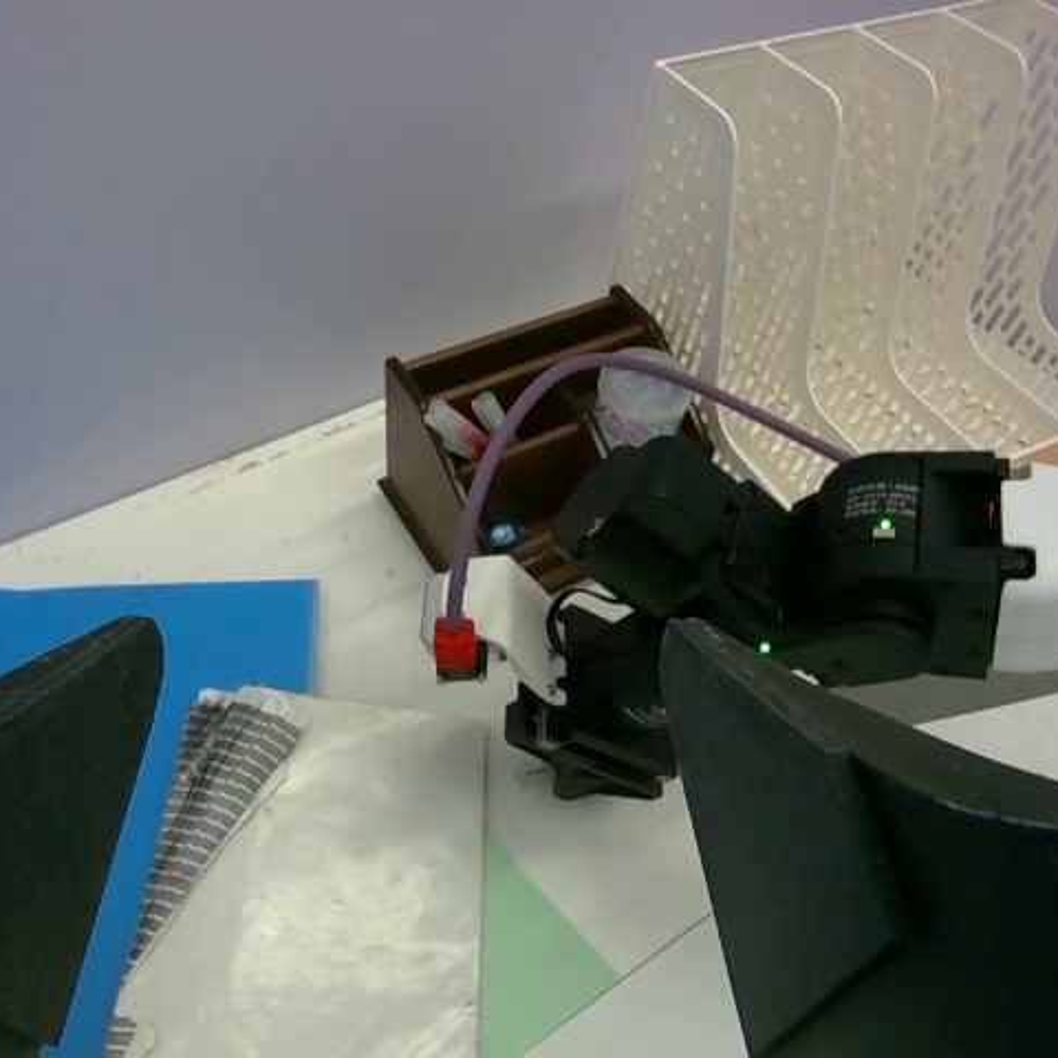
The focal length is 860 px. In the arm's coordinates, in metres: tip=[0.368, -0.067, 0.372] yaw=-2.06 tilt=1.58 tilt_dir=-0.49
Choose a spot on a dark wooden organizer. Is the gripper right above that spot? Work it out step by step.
Dark wooden organizer: at (560, 446)
Going straight down, the gripper lands at: (413, 1034)
Error right in the image ≈ 0.091 m
Error up in the image ≈ 0.326 m
Image right, in the arm's axes = (cos(yaw), sin(yaw)) = (cos(-2.06), sin(-2.06)) = (-0.470, -0.883)
Image up, in the arm's axes = (-sin(yaw), cos(yaw)) = (0.883, -0.470)
Move = error right × image right + error up × image up = 0.091 × (-0.470, -0.883) + 0.326 × (0.883, -0.470) = (0.245, -0.234) m
Goal = tip + move = (0.368, -0.067) + (0.245, -0.234) = (0.613, -0.301) m
Length of the move = √(0.245² + (-0.234)²) = 0.339 m
Lined up (within 0.02 m)? 0.339 ≥ 0.02, so no
